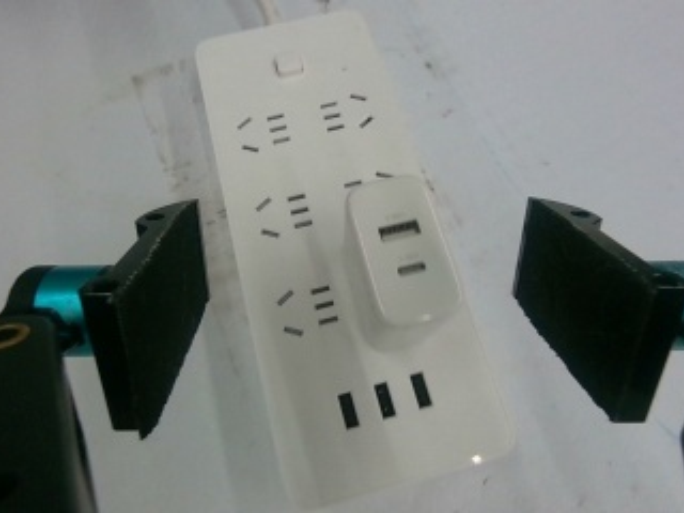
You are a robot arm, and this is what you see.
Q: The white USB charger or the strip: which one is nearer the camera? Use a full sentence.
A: For the white USB charger versus the strip, closer to the camera is the white USB charger.
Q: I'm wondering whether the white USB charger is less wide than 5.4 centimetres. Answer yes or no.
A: yes
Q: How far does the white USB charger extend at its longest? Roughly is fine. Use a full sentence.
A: In real life, the white USB charger is about 5 centimetres long.
